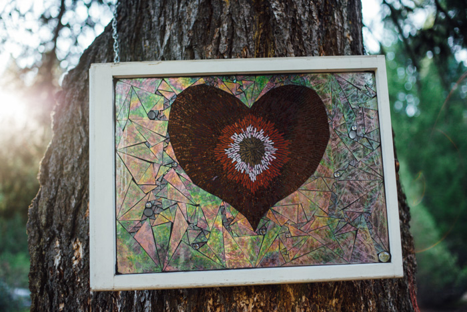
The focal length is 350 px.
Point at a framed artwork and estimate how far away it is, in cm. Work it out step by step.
Position in the image: (241, 173)
Opposite edges: (92, 178), (393, 168)
Size in the image = sqrt((393 - 92)^2 + (178 - 168)^2) = 301 px
True size: about 70.0 cm
Depth = focal length * true size / size in the image = 350 * 70.0 / 301 = 81.4 cm
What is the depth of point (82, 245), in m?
0.938
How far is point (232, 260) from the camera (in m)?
0.795
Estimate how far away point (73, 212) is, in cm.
95.3
